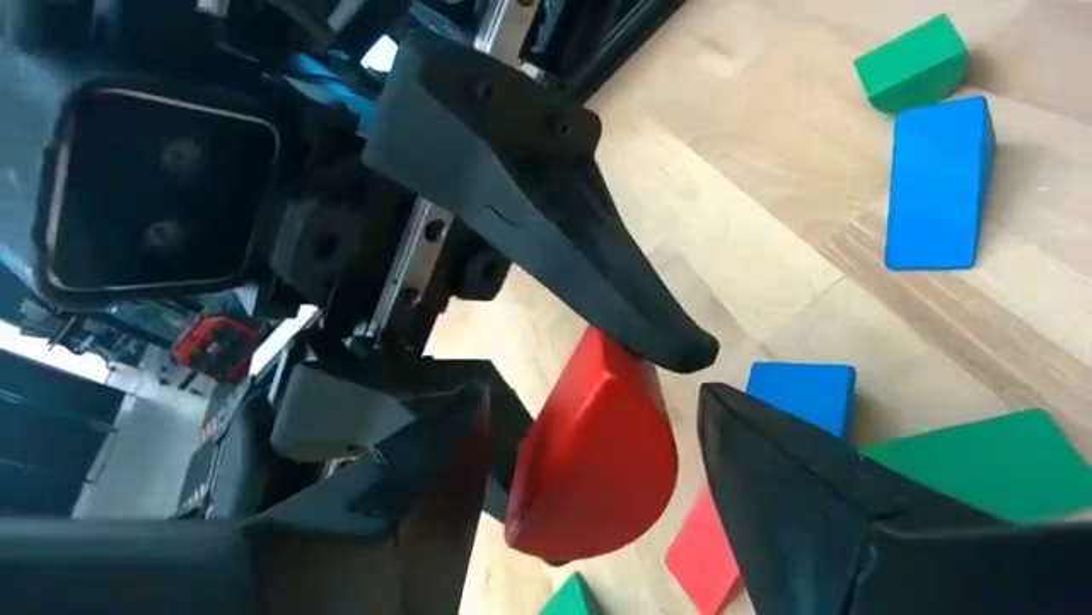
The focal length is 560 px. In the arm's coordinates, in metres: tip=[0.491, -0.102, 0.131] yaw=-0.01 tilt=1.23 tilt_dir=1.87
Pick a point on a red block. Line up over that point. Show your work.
Red block: at (598, 468)
Spot straight below the gripper: (601, 410)
Gap right in the image ~ 0.006 m
Gap up in the image ~ -0.019 m
Image right, in the arm's axes = (cos(yaw), sin(yaw)) = (cos(-0.01), sin(-0.01)) = (1.000, -0.010)
Image up, in the arm's axes = (-sin(yaw), cos(yaw)) = (0.010, 1.000)
Move = gap right * image right + gap up * image up = 0.006 * (1.000, -0.010) + (-0.019) * (0.010, 1.000) = (0.006, -0.019) m
Goal = tip + move = (0.491, -0.102) + (0.006, -0.019) = (0.497, -0.121) m
Length of the move = sqrt(0.006**2 + (-0.019)**2) = 0.01992 m
Lined up to begin with (within 0.02 m)? 0.01992 < 0.02, so yes
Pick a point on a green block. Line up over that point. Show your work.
Green block: at (911, 70)
Spot straight below the gripper: (601, 410)
Gap right in the image ~ 0.106 m
Gap up in the image ~ 0.176 m
Image right, in the arm's axes = (cos(yaw), sin(yaw)) = (cos(-0.01), sin(-0.01)) = (1.000, -0.010)
Image up, in the arm's axes = (-sin(yaw), cos(yaw)) = (0.010, 1.000)
Move = gap right * image right + gap up * image up = 0.106 * (1.000, -0.010) + 0.176 * (0.010, 1.000) = (0.108, 0.175) m
Goal = tip + move = (0.491, -0.102) + (0.108, 0.175) = (0.599, 0.073) m
Length of the move = sqrt(0.108**2 + 0.175**2) = 0.206 m
Lined up to begin with (within 0.02 m)? 0.206 >= 0.02, so no
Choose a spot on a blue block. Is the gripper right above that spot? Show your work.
Blue block: at (942, 161)
Spot straight below the gripper: (601, 410)
Gap right in the image ~ 0.094 m
Gap up in the image ~ 0.127 m
Image right, in the arm's axes = (cos(yaw), sin(yaw)) = (cos(-0.01), sin(-0.01)) = (1.000, -0.010)
Image up, in the arm's axes = (-sin(yaw), cos(yaw)) = (0.010, 1.000)
Move = gap right * image right + gap up * image up = 0.094 * (1.000, -0.010) + 0.127 * (0.010, 1.000) = (0.095, 0.126) m
Goal = tip + move = (0.491, -0.102) + (0.095, 0.126) = (0.586, 0.024) m
Length of the move = sqrt(0.095**2 + 0.126**2) = 0.158 m
Lined up (within 0.02 m)? 0.158 >= 0.02, so no
